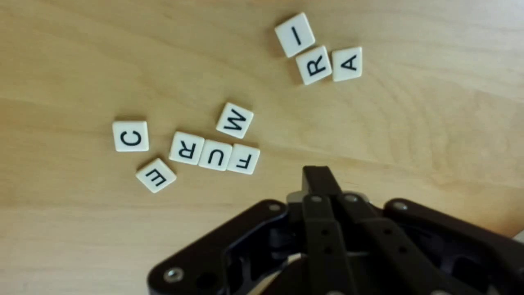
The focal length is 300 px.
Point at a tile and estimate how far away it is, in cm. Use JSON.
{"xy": [293, 31], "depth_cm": 17.4}
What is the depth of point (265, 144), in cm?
20.4
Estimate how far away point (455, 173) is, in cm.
25.2
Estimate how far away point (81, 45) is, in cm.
15.6
